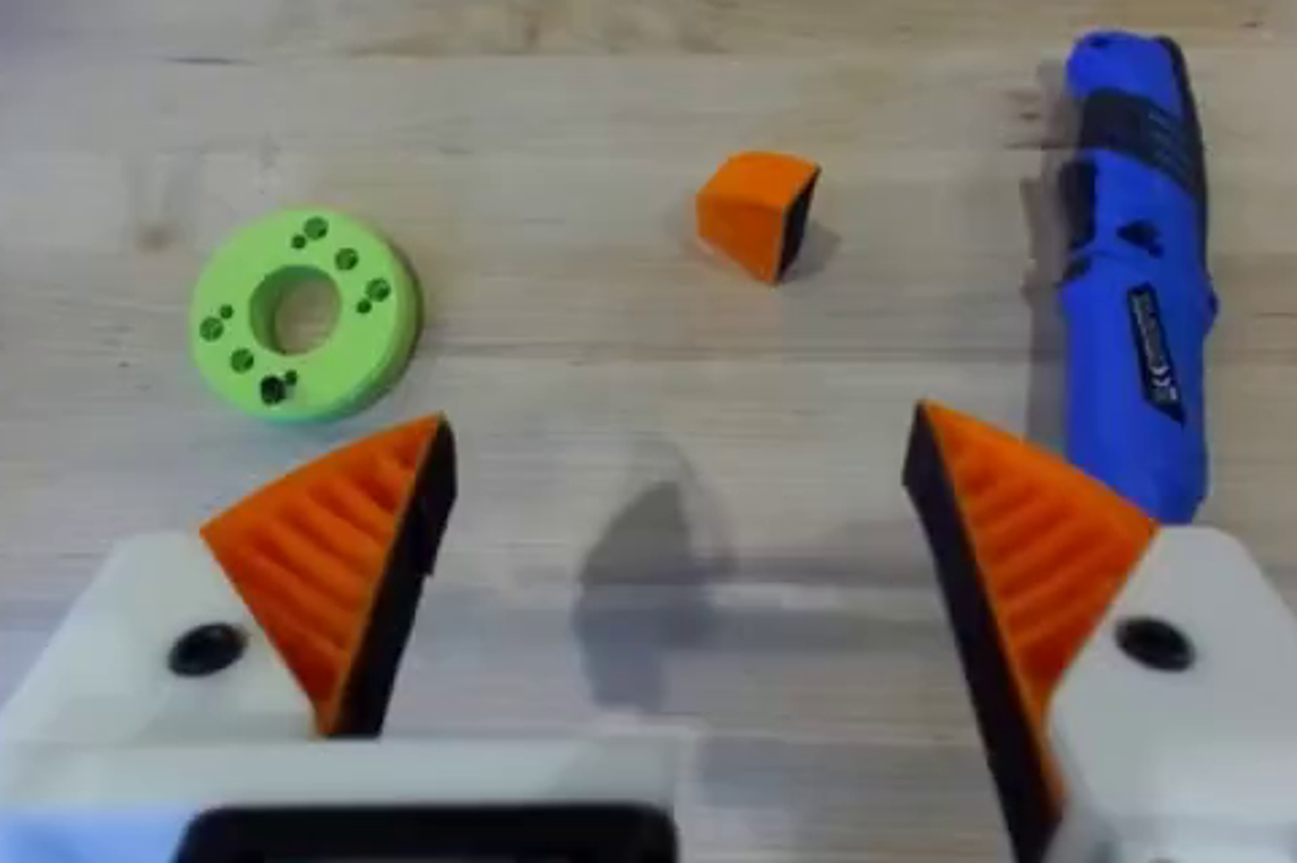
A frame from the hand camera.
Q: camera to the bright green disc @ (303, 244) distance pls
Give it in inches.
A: 16.1 inches
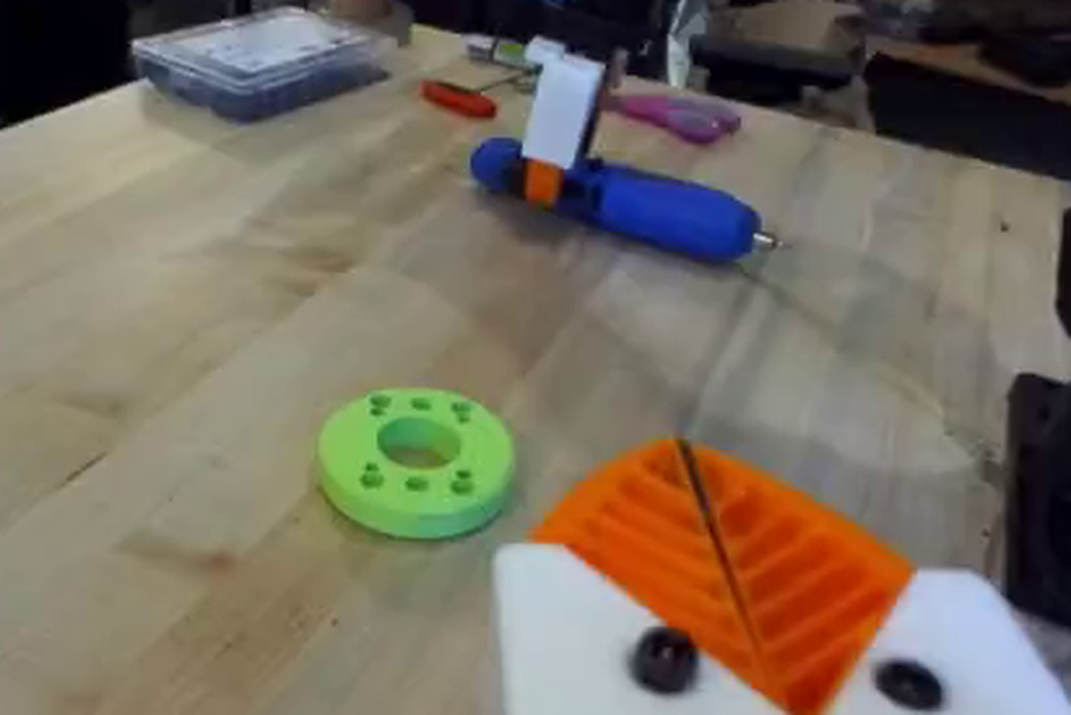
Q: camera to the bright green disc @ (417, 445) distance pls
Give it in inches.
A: 17.3 inches
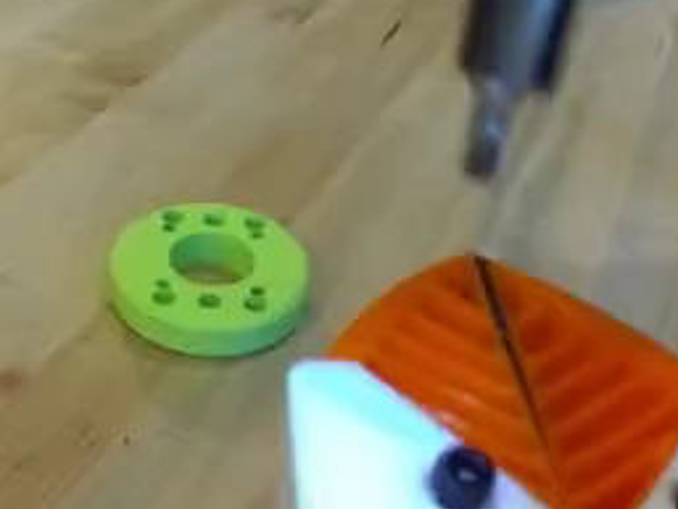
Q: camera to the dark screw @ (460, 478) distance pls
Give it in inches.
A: 4.3 inches
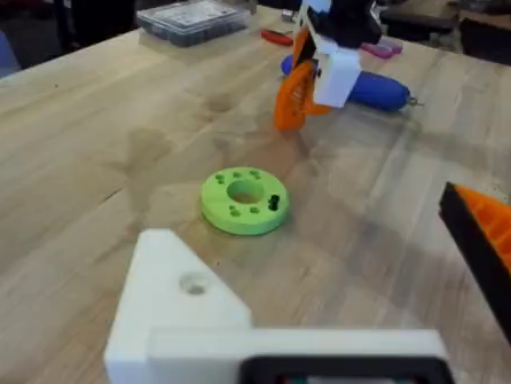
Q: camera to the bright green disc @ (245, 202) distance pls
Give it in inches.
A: 17.0 inches
